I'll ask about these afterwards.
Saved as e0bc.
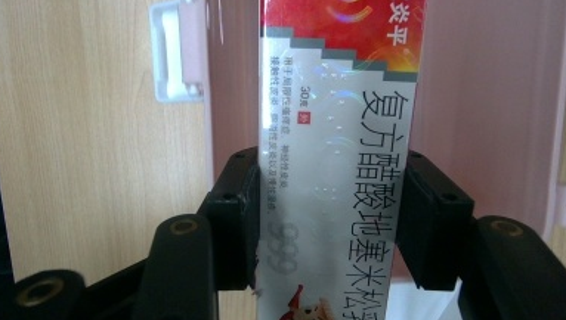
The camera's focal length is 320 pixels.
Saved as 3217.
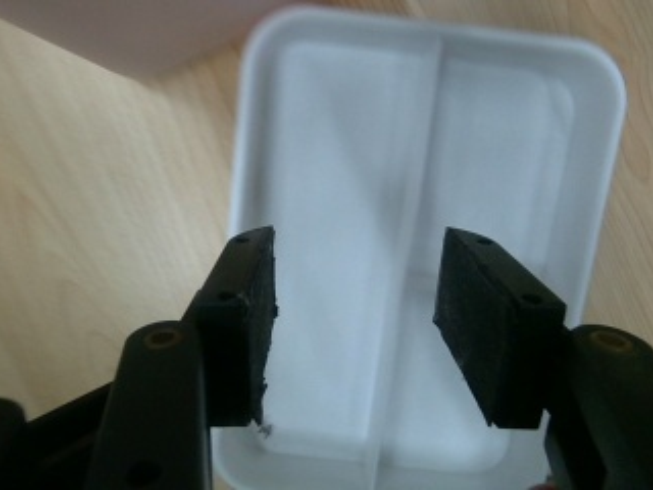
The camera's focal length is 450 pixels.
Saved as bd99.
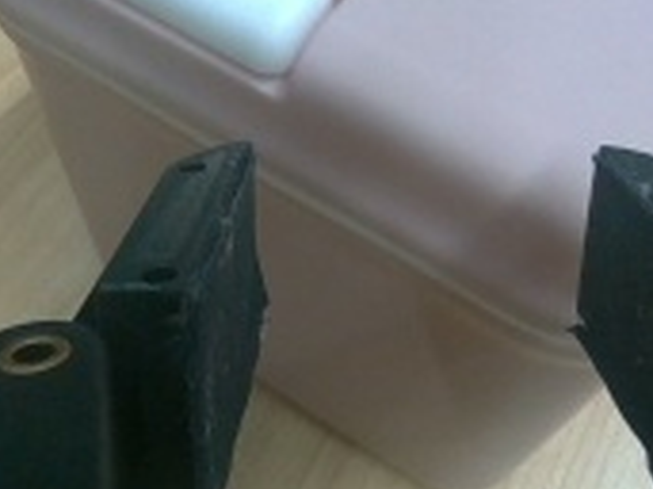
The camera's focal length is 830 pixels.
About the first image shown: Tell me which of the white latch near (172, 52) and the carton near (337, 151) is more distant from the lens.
the white latch
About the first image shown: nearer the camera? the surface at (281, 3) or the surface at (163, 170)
the surface at (281, 3)
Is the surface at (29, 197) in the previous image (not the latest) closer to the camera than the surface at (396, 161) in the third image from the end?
no
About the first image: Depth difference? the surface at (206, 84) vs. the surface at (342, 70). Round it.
6 centimetres
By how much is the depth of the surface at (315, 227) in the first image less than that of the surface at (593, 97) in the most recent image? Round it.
5 centimetres
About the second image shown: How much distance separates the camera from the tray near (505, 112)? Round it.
21 centimetres
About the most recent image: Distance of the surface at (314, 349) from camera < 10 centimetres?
no
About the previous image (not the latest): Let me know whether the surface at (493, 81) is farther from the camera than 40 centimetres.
no
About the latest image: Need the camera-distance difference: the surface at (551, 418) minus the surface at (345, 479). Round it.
-7 centimetres
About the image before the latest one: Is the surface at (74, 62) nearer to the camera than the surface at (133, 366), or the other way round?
the surface at (133, 366)
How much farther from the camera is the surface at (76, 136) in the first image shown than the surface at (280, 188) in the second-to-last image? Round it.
5 centimetres
